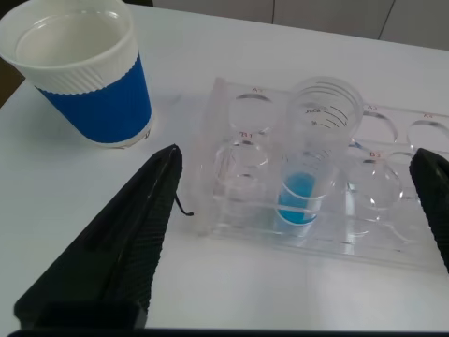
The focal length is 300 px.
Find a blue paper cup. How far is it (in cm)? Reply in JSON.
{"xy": [80, 69], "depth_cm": 16.8}
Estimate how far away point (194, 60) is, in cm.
29.5
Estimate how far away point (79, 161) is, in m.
0.23
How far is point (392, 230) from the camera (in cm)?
20.9
